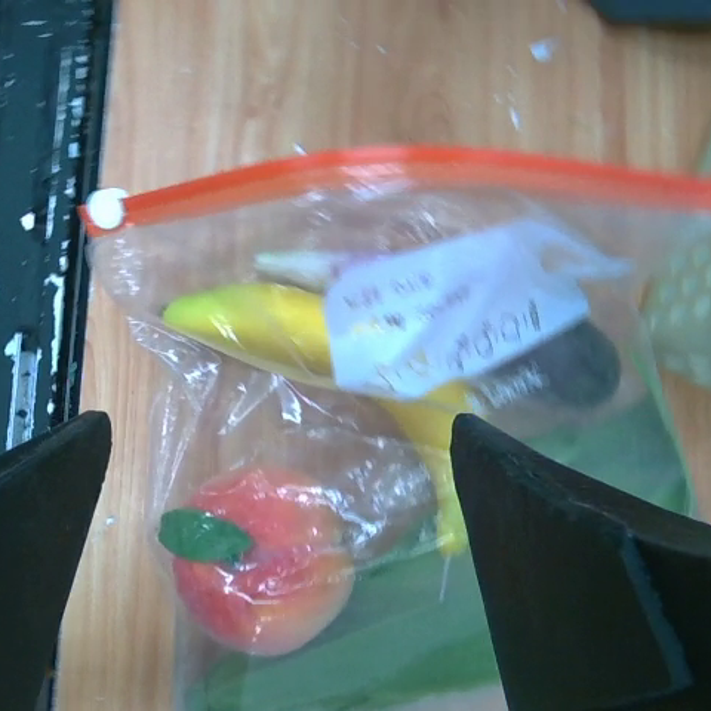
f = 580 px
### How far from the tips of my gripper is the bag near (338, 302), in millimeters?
about 59 millimeters

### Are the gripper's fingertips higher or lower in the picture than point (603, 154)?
lower

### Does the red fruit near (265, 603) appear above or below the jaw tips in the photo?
below

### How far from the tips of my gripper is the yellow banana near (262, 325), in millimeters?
about 101 millimeters

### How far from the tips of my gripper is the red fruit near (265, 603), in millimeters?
about 93 millimeters

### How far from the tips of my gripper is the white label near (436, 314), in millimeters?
about 73 millimeters

